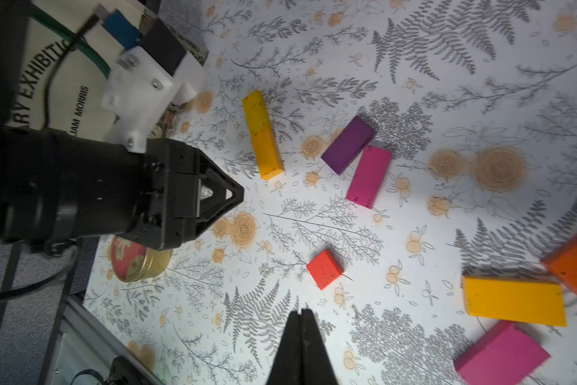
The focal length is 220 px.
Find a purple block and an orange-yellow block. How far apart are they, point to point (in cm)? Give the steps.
Purple block: at (358, 133), depth ≈ 24.9 cm
Orange-yellow block: at (263, 138), depth ≈ 30.3 cm
Difference in the image plane ≈ 11.5 cm
Depth difference = 30.3 - 24.9 = 5.4 cm
Total distance = √(difference in the image plane² + depth difference²) = √(11.5² + 5.4²) = 12.7 cm
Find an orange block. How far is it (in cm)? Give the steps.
Position in the image: (325, 269)
Opposite edges: (313, 277), (335, 260)
Size in pixels = √((335 - 313)² + (277 - 260)²) = 28 px
Actual size ≈ 3.1 cm
Depth = focal length · actual size / size in pixels = 220 · 3.1 / 28 = 24.4 cm
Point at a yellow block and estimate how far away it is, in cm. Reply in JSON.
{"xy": [526, 301], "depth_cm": 17.5}
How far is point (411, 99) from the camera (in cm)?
24.3
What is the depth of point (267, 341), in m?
0.279
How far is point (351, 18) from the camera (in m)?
0.286
